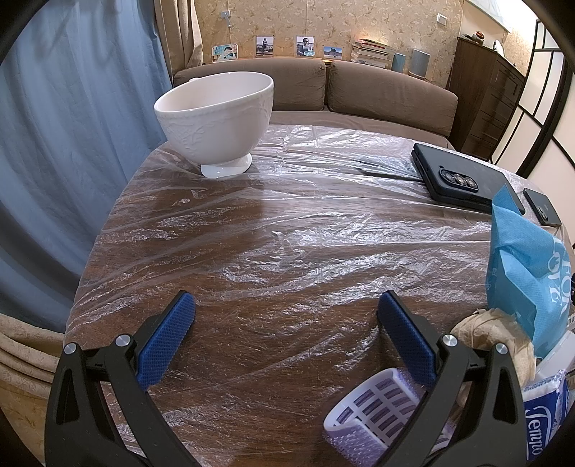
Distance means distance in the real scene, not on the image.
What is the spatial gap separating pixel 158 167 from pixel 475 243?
295 millimetres

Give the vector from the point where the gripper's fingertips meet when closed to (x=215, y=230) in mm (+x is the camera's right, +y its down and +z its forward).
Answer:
(-46, -38, 9)

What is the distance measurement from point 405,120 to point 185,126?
1.49 meters

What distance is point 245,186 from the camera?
162 millimetres

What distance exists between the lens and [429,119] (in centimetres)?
110.6

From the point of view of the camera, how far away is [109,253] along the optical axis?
0.13 meters

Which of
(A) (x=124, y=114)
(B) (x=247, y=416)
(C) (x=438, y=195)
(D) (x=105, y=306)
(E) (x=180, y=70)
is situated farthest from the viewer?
(E) (x=180, y=70)

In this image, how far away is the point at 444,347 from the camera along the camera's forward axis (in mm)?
58

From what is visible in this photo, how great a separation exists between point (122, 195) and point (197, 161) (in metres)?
0.09

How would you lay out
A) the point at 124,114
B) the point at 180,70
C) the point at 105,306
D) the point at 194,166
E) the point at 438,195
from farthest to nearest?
the point at 180,70 > the point at 124,114 > the point at 194,166 > the point at 438,195 > the point at 105,306

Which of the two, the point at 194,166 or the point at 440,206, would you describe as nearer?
the point at 440,206

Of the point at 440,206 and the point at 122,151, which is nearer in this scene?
the point at 440,206

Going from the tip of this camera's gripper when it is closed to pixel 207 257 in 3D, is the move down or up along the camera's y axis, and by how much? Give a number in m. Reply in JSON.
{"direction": "up", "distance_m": 0.021}

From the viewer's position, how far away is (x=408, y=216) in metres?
0.15

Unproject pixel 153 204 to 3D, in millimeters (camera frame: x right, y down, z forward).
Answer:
(-106, -25, 154)

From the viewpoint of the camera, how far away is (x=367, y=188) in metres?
0.16

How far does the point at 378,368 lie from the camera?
0.09 m

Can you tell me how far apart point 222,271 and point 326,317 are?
2.49 inches

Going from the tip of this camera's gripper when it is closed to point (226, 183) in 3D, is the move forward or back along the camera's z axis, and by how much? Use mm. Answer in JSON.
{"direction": "forward", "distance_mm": 34}

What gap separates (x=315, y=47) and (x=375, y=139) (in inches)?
55.86

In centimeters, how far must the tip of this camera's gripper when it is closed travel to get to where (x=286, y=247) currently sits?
2.8

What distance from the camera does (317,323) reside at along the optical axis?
10.7 centimetres

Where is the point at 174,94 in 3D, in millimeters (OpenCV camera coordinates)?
(-86, -109, 129)

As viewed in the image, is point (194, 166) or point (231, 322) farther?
point (194, 166)

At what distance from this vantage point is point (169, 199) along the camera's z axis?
156mm

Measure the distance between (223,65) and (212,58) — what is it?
236 mm

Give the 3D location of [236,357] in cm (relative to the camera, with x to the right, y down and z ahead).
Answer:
(-2.4, 6.1, 9.6)
